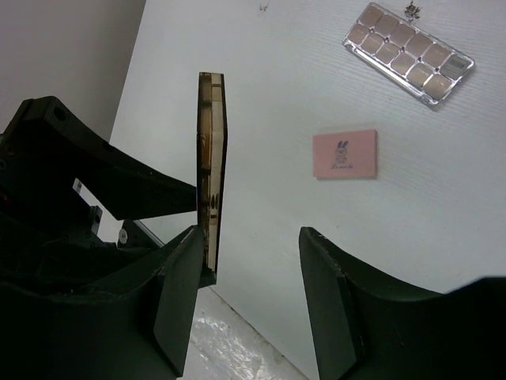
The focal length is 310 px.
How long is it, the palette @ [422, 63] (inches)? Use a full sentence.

At its longest, the palette @ [422, 63] measures roughly 5.0 in.

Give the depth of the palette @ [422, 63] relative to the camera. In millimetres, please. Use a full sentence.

In this image, the depth of the palette @ [422, 63] is roughly 312 mm.

